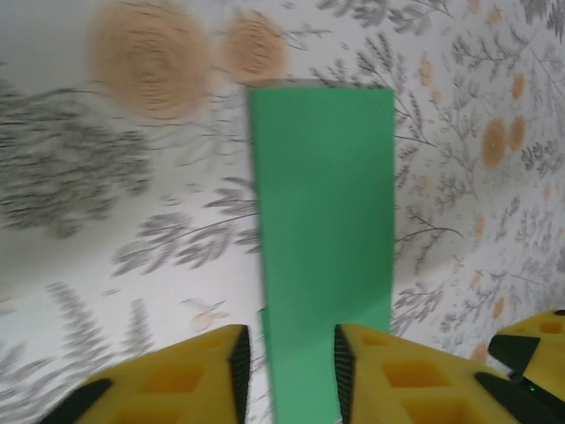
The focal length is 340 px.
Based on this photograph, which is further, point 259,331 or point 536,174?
point 536,174

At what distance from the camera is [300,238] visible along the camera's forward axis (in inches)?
6.80

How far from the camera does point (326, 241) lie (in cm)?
18.3

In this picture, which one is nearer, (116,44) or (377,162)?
(116,44)

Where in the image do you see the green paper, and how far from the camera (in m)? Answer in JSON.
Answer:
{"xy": [322, 203], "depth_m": 0.177}

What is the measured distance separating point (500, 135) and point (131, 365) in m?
0.31

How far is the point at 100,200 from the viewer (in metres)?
0.12

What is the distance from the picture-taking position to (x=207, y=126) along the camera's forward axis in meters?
0.14

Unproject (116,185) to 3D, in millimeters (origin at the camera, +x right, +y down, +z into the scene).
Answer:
(-59, -10, 121)

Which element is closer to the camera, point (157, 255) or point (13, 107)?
point (13, 107)

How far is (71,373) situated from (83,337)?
1.3 centimetres

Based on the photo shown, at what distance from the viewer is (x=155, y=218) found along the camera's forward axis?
0.13 metres

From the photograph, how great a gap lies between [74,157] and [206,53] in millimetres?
61

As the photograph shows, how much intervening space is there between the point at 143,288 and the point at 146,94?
7.2 cm

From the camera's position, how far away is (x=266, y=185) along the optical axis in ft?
0.51

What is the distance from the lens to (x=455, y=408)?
0.06 metres

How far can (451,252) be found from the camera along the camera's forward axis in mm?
262

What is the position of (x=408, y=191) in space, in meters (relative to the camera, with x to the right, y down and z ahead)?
(0.078, -0.014, 0.218)
